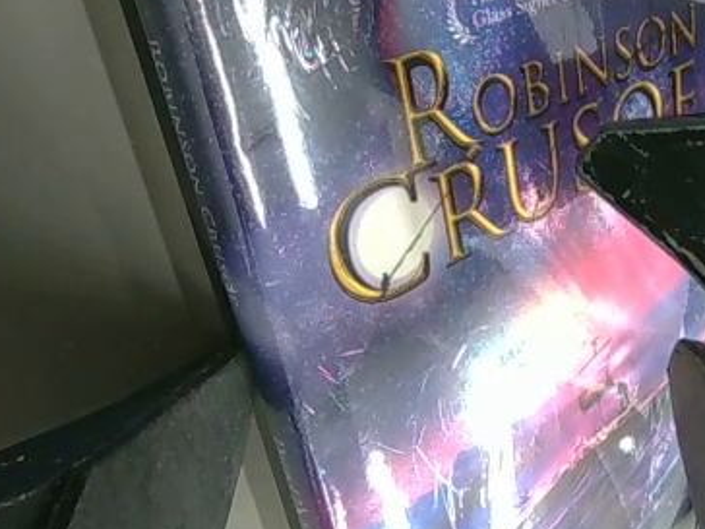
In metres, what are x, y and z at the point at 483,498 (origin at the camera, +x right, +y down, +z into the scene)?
(0.032, 0.057, 0.180)

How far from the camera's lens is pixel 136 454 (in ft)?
0.33

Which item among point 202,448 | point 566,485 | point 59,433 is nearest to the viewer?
point 59,433

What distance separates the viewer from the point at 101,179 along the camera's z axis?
13.0 cm

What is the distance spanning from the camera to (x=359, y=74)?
0.13 meters

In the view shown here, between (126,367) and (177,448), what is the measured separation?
3.0 centimetres

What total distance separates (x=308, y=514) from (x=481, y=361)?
0.05 m

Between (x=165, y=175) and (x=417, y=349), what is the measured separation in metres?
0.06

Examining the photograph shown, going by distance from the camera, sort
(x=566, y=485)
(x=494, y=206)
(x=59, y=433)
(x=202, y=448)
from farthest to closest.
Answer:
(x=566, y=485)
(x=494, y=206)
(x=202, y=448)
(x=59, y=433)

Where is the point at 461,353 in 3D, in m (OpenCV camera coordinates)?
(0.024, 0.019, 0.164)

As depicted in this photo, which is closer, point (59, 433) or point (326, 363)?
point (59, 433)

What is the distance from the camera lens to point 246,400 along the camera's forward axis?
0.493ft

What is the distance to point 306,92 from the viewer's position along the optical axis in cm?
12.8

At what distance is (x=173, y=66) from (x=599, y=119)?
10.0 centimetres

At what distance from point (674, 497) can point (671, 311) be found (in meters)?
0.07

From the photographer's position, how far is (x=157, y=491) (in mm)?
109

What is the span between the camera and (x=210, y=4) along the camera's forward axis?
0.12 meters

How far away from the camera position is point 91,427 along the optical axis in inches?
4.10

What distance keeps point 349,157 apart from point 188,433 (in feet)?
0.17

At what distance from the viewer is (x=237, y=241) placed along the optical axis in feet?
0.43

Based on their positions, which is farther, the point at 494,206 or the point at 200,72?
the point at 494,206

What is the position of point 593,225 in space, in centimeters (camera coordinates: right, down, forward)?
(5.9, -0.9, 17.9)

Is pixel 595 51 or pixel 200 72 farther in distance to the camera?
pixel 595 51
